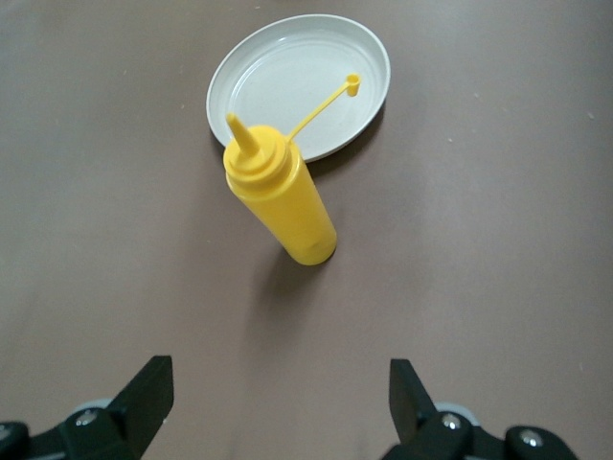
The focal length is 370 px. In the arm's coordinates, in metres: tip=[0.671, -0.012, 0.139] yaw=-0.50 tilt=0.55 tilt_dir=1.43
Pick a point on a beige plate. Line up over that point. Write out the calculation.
Beige plate: pixel (299, 84)
Where the gripper would land: (332, 374)
Error right in the picture ≈ -0.025 m
Error up in the picture ≈ 0.301 m
Picture right, in the arm's axes = (cos(yaw), sin(yaw)) = (cos(-0.50), sin(-0.50)) = (0.878, -0.479)
Picture up, in the arm's axes = (-sin(yaw), cos(yaw)) = (0.479, 0.878)
Move = error right × picture right + error up × picture up = -0.025 × (0.878, -0.479) + 0.301 × (0.479, 0.878) = (0.122, 0.276) m
New position = tip + move = (0.671, -0.012) + (0.122, 0.276) = (0.793, 0.264) m
Length of the move = √(0.122² + 0.276²) = 0.302 m
Lined up before moving (within 0.02 m)? 0.302 ≥ 0.02, so no
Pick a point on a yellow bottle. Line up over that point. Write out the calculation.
Yellow bottle: pixel (281, 191)
Where the gripper would land: (332, 374)
Error right in the picture ≈ -0.007 m
Error up in the picture ≈ 0.096 m
Picture right, in the arm's axes = (cos(yaw), sin(yaw)) = (cos(-0.50), sin(-0.50)) = (0.878, -0.479)
Picture up, in the arm's axes = (-sin(yaw), cos(yaw)) = (0.479, 0.878)
Move = error right × picture right + error up × picture up = -0.007 × (0.878, -0.479) + 0.096 × (0.479, 0.878) = (0.040, 0.088) m
New position = tip + move = (0.671, -0.012) + (0.040, 0.088) = (0.711, 0.076) m
Length of the move = √(0.040² + 0.088²) = 0.097 m
Lined up before moving (within 0.02 m)? 0.097 ≥ 0.02, so no
